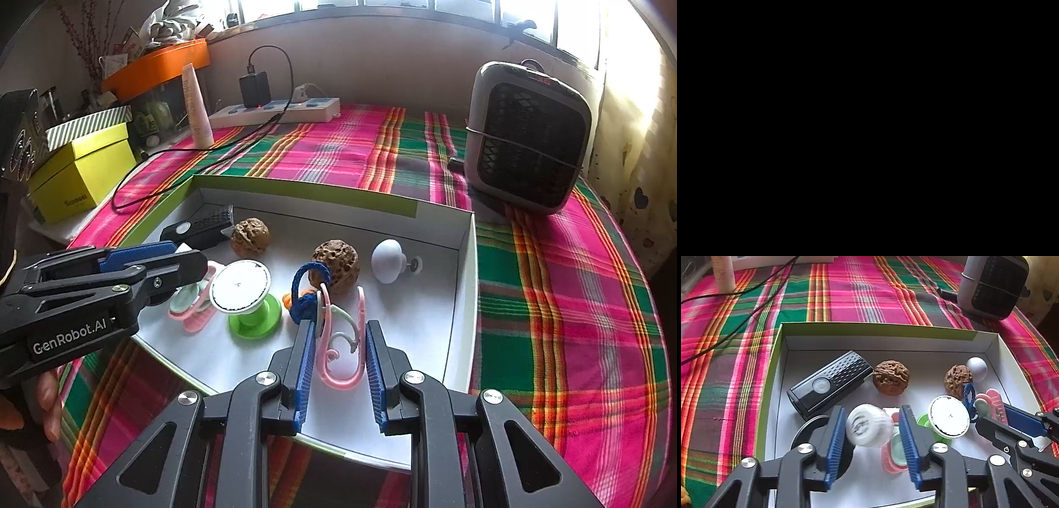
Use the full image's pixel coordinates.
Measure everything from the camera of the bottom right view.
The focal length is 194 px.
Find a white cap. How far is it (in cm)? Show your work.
Position in the image: (867, 424)
Edge pixels: (845, 423), (894, 428)
Size in pixels = sqrt((894 - 845)^2 + (428 - 423)^2) = 49 px
Physical size: about 2.8 cm
Distance = focal length * physical size / size in pixels = 194 * 2.8 / 49 = 11.1 cm
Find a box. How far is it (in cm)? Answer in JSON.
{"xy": [887, 331], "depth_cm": 17.9}
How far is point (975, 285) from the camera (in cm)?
24.4
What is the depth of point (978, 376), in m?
0.176
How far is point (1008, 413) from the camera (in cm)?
13.8
